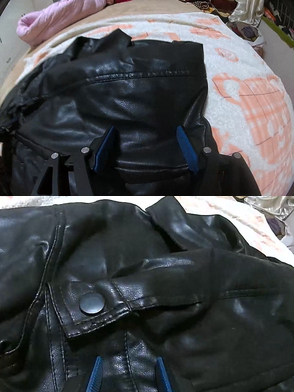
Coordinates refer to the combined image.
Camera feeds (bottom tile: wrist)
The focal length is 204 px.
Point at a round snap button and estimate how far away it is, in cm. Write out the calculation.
Pixel: (91, 304)
Edges: (80, 309), (102, 298)
Size in pixels = √((102 - 80)² + (309 - 298)²) = 25 px
Actual size ≈ 1.5 cm
Depth = focal length · actual size / size in pixels = 204 · 1.5 / 25 = 12.2 cm
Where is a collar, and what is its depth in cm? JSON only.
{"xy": [180, 225], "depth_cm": 23.6}
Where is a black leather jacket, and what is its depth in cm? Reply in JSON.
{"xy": [3, 275], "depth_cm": 11.3}
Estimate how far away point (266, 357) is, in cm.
16.4
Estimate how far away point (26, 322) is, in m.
0.109
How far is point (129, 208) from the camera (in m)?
0.234
